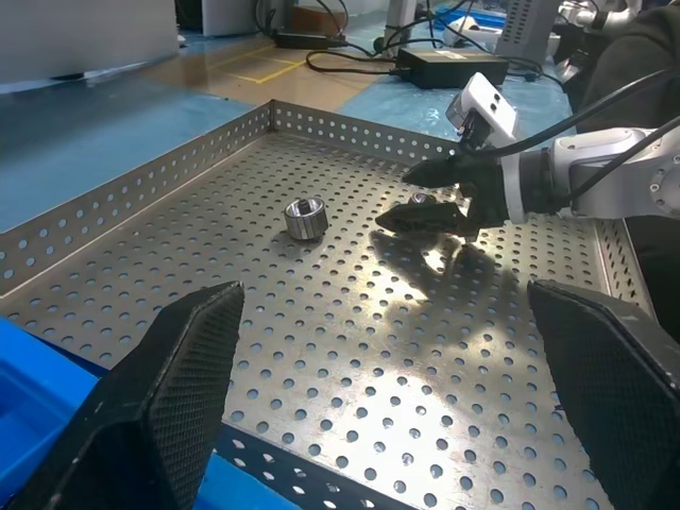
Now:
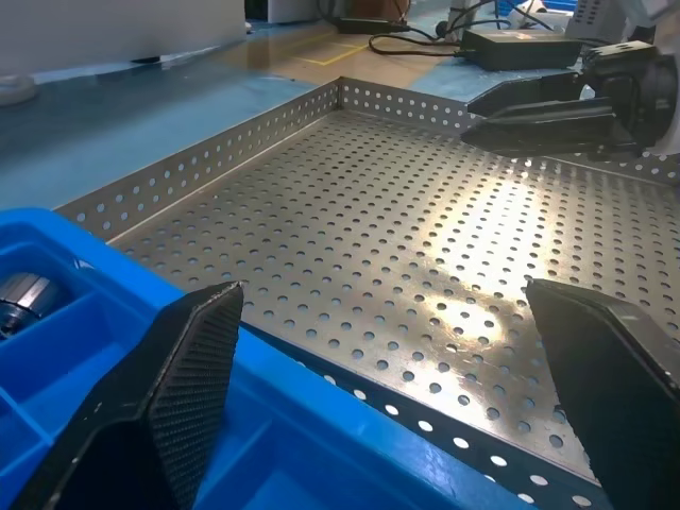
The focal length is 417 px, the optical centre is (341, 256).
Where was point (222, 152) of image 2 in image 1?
[144, 185]
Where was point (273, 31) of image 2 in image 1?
[209, 44]
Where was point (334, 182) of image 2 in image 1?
[262, 213]
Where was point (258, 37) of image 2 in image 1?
[193, 51]
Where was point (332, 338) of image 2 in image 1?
[250, 388]
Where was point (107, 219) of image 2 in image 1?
[10, 267]
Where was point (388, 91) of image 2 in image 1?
[320, 115]
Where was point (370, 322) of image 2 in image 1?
[290, 368]
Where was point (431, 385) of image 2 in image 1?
[348, 433]
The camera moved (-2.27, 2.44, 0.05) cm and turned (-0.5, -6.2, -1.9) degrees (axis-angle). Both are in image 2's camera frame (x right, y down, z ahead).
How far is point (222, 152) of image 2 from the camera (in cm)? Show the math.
In image 1: (144, 185)
Lens distortion: small
Corrected for the turn = (144, 185) rotated by (0.5, 6.2, 1.9) degrees = (199, 179)
Shift in y = 179 - 152 = 27 px
Pixels from centre = 179 - 256 = -77 px
Depth = (focal length * move down - pixels from centre * move ahead) / shift = (417 * 2.44 - (-77) * 0.05) / 27 = (1017.48 - (-3.85)) / 27 = 1021.33 / 27 = 37.8 cm
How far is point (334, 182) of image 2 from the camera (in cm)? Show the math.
In image 1: (262, 213)
Lens distortion: small
Corrected for the turn = (262, 213) rotated by (0.5, 6.2, 1.9) degrees = (309, 208)
Shift in y = 208 - 182 = 26 px
Pixels from centre = 208 - 256 = -48 px
Depth = (focal length * move down - pixels from centre * move ahead) / shift = (417 * 2.44 - (-48) * 0.05) / 26 = (1017.48 - (-2.4)) / 26 = 1019.88 / 26 = 39.2 cm
